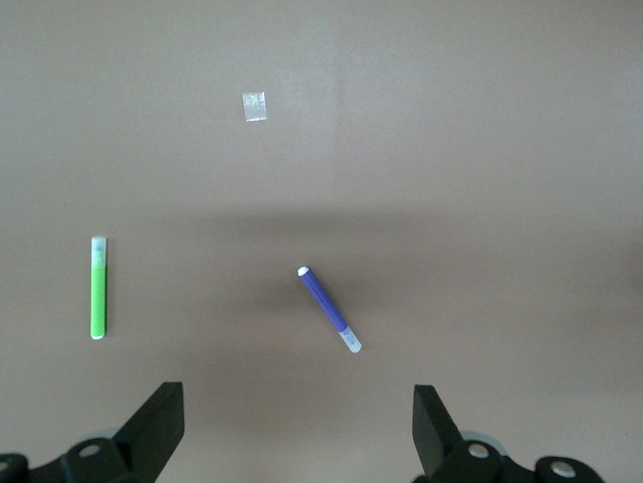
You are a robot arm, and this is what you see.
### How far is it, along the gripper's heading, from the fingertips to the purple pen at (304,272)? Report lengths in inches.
approximately 12.5 in

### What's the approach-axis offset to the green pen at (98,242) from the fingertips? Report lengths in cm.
approximately 31.1 cm

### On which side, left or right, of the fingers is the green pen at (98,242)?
left

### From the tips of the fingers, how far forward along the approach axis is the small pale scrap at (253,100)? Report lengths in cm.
approximately 29.5 cm

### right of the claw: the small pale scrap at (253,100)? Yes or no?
no

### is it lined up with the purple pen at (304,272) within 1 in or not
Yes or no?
yes

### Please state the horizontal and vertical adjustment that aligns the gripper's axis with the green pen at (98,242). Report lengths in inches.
10.4 in left, then 1.6 in up

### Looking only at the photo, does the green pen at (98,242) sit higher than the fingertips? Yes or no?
yes

